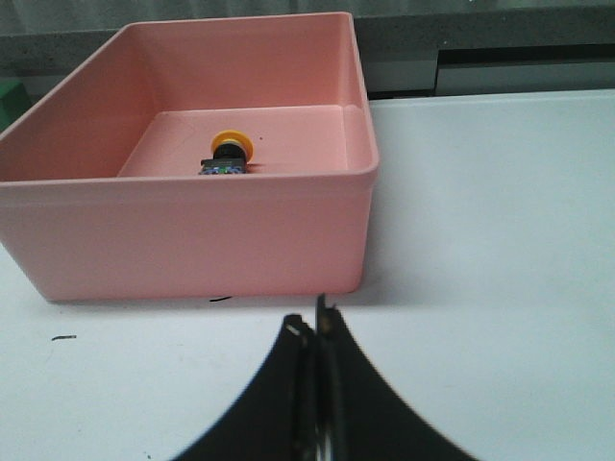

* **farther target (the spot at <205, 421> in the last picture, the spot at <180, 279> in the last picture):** The spot at <180, 279> in the last picture
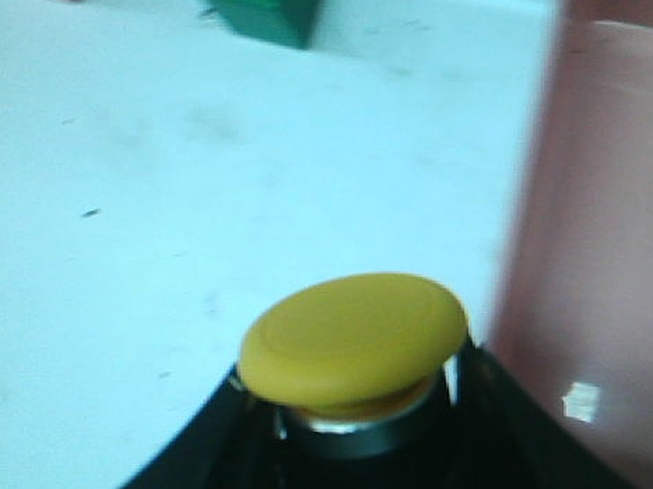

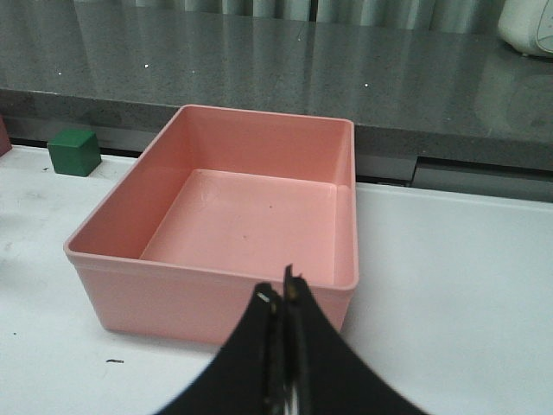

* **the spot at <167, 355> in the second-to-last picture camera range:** 37.9 centimetres
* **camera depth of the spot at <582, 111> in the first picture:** 50.8 centimetres
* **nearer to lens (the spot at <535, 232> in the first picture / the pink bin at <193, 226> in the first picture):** The pink bin at <193, 226> in the first picture
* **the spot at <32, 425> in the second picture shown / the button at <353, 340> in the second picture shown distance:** 34.4 centimetres
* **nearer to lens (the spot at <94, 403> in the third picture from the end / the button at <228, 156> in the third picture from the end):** The spot at <94, 403> in the third picture from the end
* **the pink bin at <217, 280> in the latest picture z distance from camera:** 33.4 centimetres
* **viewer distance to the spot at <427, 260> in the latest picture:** 50.3 centimetres
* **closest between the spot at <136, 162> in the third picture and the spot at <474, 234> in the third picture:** The spot at <136, 162> in the third picture
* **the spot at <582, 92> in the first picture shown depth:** 54.4 centimetres
